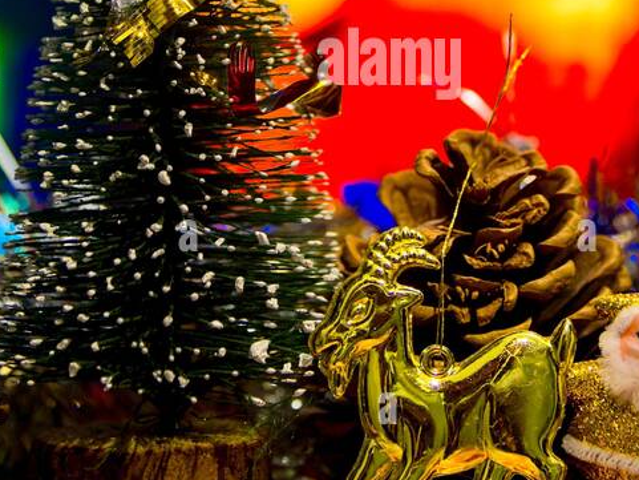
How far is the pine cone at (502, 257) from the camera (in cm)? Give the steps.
Edge pixels: (415, 316), (623, 258)
Physical size ≈ 3.5 cm
Apparent size = √((623 - 415)² + (316 - 258)²) = 216 px
Focal length ≈ 1770 px
Distance from the camera = focal length · physical size / apparent size = 1770 · 3.5 / 216 = 28.7 cm
